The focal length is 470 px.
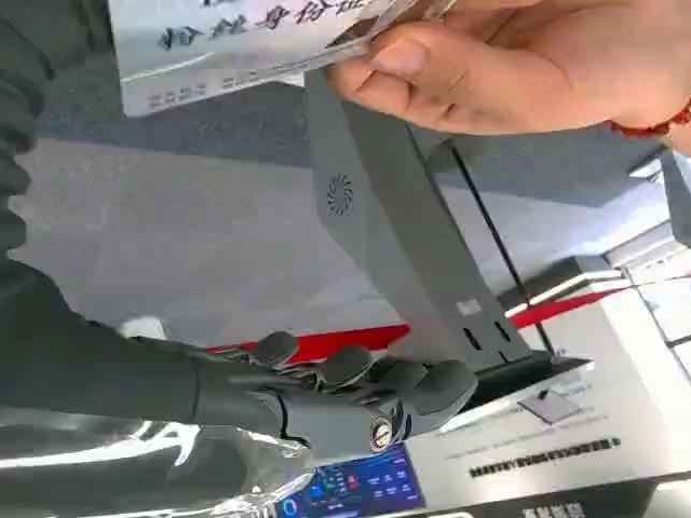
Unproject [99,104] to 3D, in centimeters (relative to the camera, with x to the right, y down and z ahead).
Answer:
(-68.0, -42.9, 127.3)

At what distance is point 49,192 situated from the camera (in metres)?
1.49

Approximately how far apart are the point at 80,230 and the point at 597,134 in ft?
7.99

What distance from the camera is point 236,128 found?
1.55 m

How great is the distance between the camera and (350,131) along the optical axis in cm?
107.3

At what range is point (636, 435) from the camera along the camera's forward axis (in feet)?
13.16

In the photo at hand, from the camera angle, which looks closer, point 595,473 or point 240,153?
point 240,153

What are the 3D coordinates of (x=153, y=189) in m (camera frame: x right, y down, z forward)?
(-0.690, -0.250, 1.663)

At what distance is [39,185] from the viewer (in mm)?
1445

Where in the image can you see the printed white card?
[246,44]

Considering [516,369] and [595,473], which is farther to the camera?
[595,473]

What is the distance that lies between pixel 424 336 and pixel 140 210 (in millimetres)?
1297

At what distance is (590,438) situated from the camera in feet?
13.85

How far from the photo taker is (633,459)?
4.02m

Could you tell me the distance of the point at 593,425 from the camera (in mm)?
4215

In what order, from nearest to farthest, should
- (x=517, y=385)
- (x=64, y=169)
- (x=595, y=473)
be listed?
(x=517, y=385), (x=64, y=169), (x=595, y=473)

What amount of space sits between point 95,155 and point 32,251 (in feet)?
1.95

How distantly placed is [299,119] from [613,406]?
3983 millimetres
